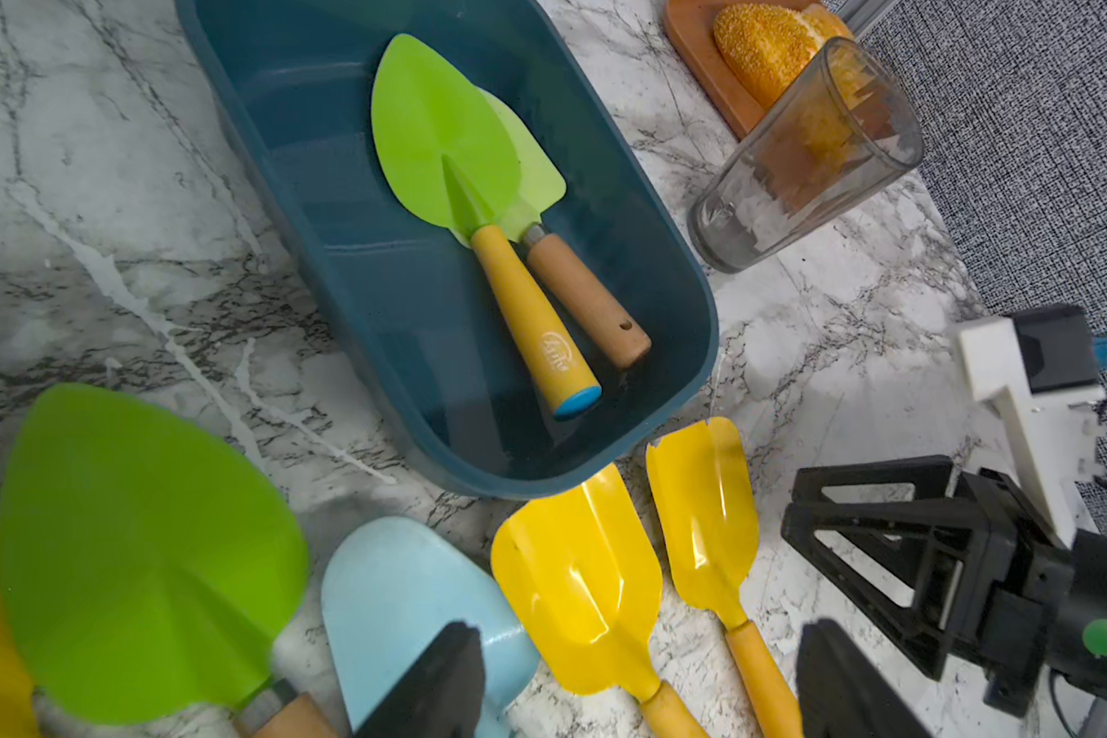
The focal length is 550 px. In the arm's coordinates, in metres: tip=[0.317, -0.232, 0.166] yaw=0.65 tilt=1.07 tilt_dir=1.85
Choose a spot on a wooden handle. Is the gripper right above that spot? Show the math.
Wooden handle: at (586, 299)
Spot straight below the gripper: (411, 647)
Gap right in the image ~ 0.055 m
Gap up in the image ~ 0.149 m
Image right, in the arm's axes = (cos(yaw), sin(yaw)) = (cos(0.65), sin(0.65)) = (0.796, 0.605)
Image up, in the arm's axes = (-sin(yaw), cos(yaw)) = (-0.605, 0.796)
Move = gap right * image right + gap up * image up = 0.055 * (0.796, 0.605) + 0.149 * (-0.605, 0.796) = (-0.046, 0.152) m
New position = tip + move = (0.317, -0.232) + (-0.046, 0.152) = (0.271, -0.080) m
Distance to move = sqrt((-0.046)**2 + 0.152**2) = 0.159 m
Lined up (within 0.02 m)? 0.159 >= 0.02, so no
